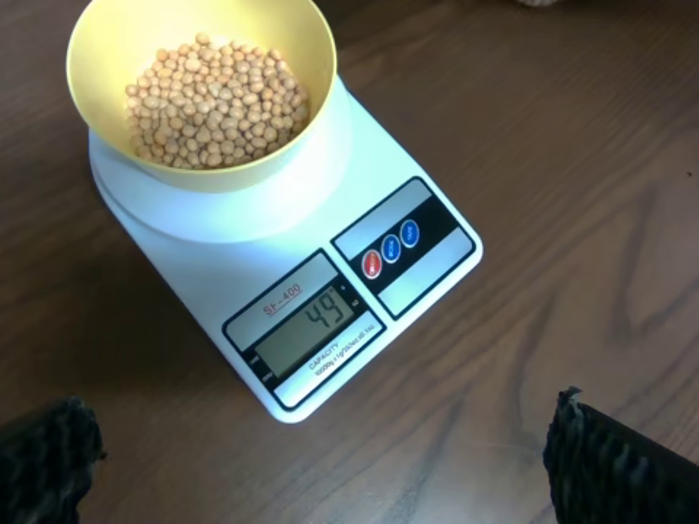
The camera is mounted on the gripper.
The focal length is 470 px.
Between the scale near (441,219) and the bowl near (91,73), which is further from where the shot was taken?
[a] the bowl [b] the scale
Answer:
[b]
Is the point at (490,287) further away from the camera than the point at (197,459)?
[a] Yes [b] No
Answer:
[a]
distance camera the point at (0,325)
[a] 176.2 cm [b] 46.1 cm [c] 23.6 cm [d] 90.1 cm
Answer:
[c]
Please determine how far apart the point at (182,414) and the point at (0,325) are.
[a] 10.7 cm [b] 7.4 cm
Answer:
[a]
